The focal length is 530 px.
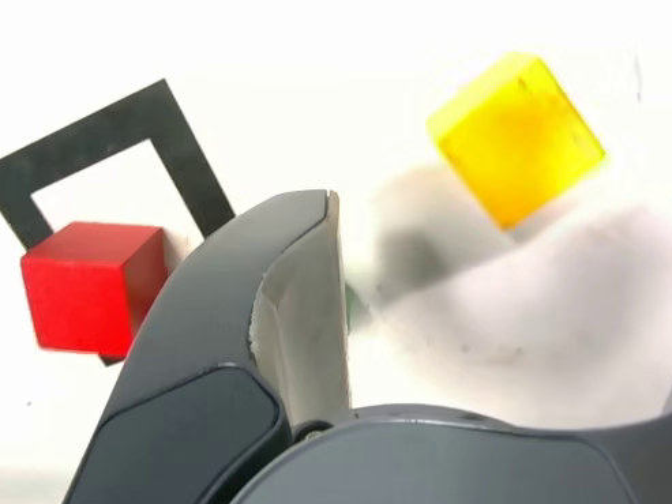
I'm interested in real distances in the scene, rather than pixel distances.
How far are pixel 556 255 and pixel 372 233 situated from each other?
3.04 inches

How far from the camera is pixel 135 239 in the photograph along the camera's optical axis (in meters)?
0.215

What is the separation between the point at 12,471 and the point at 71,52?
23.3 centimetres

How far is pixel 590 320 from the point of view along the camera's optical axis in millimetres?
233

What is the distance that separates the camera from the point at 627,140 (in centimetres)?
20.1

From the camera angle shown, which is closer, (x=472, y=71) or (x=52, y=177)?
(x=472, y=71)

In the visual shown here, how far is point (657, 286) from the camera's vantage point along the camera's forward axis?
224 mm

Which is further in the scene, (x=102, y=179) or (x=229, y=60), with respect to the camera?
(x=102, y=179)

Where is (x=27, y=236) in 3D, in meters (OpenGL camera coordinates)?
(-0.137, 0.007, -0.235)

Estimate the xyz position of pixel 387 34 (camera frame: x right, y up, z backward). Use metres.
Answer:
(0.019, 0.079, -0.192)

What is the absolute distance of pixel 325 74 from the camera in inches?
7.84

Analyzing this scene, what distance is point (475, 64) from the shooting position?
194mm

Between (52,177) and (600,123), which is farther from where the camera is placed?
(52,177)

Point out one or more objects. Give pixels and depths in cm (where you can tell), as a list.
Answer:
- yellow cube (518, 136)
- red cube (93, 284): 19.6 cm

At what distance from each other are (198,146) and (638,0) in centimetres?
17.0

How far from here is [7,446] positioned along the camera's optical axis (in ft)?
0.940

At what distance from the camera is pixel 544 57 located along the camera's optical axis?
0.192m
